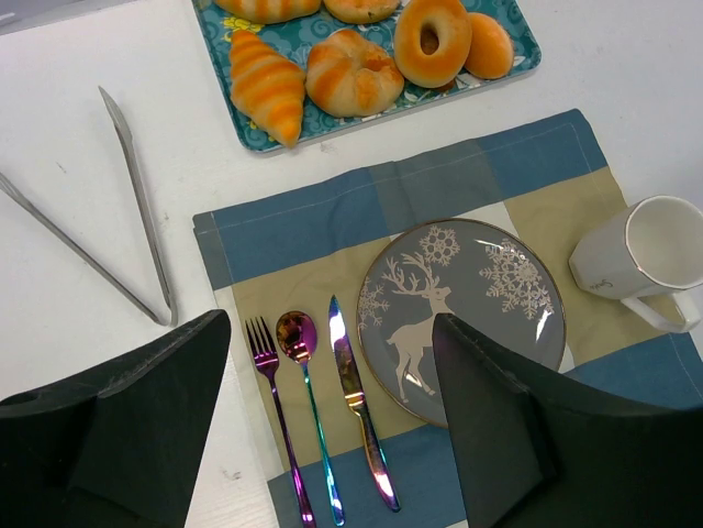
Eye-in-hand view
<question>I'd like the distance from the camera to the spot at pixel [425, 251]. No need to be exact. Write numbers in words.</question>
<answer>Four hundred fifty-three millimetres</answer>
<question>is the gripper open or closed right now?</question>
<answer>the gripper is open, with a wide gap between its two dark fingers.</answer>
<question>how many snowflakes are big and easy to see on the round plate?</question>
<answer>three snowflakes</answer>
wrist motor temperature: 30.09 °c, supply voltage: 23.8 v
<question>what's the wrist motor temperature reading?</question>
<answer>30.09 °c</answer>
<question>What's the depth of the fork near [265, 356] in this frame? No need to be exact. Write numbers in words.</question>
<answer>Four hundred twenty-nine millimetres</answer>
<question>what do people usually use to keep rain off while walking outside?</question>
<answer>an umbrella</answer>
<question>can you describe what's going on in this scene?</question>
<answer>a place setting is laid out on a blue and tan cloth, with a grey deer plate, a white mug and shiny rainbow-coloured cutlery. a patterned tray of bread sits at the top and a pair of metal tongs lies on the white table to the left. two dark gripper fingers reach in from the bottom.</answer>
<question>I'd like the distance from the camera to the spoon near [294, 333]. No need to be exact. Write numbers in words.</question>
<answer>Four hundred fifteen millimetres</answer>
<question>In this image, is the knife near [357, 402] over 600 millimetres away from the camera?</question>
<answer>Nope</answer>
